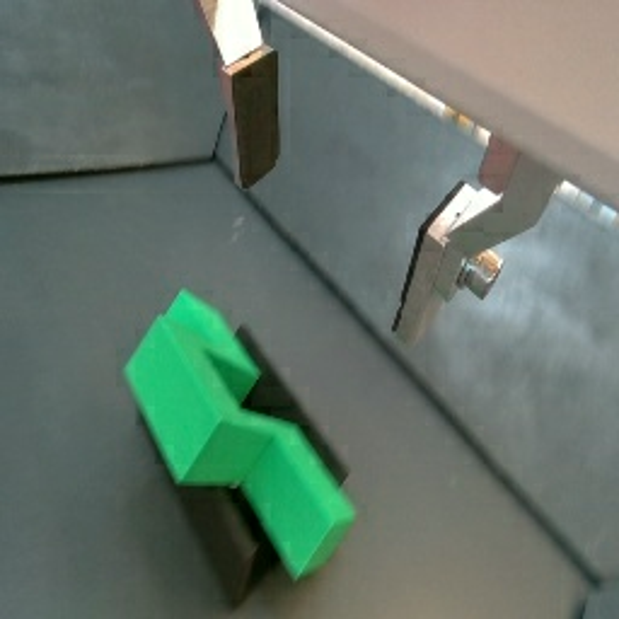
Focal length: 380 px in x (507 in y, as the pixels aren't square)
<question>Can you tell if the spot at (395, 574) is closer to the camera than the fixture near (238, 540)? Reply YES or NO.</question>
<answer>NO</answer>
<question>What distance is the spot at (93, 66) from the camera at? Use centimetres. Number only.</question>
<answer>43.9</answer>
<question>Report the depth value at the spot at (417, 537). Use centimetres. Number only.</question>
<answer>27.2</answer>
